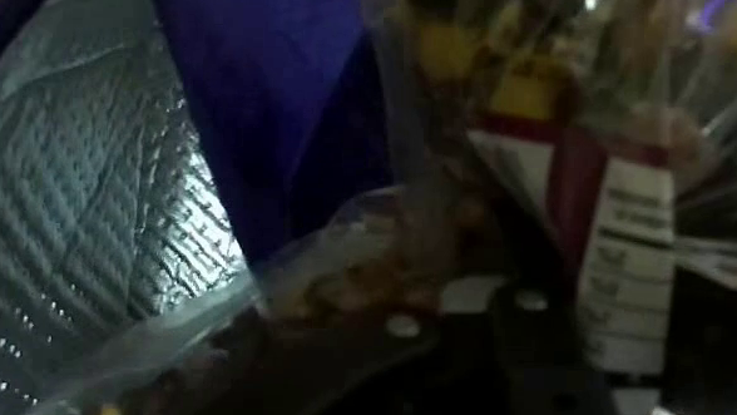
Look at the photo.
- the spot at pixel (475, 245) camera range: 14.3 centimeters
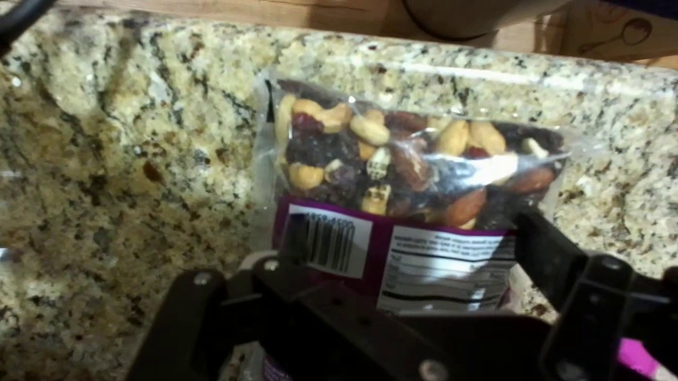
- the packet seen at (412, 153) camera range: 15.4 centimeters
